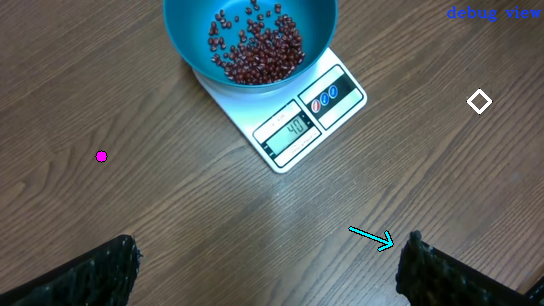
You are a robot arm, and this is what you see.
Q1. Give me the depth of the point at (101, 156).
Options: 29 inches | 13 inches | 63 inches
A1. 13 inches

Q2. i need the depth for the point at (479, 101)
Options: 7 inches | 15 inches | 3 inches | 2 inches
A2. 15 inches

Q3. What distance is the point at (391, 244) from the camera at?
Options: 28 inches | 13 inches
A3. 13 inches

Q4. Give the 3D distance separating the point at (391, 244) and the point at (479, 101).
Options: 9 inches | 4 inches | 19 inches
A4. 9 inches

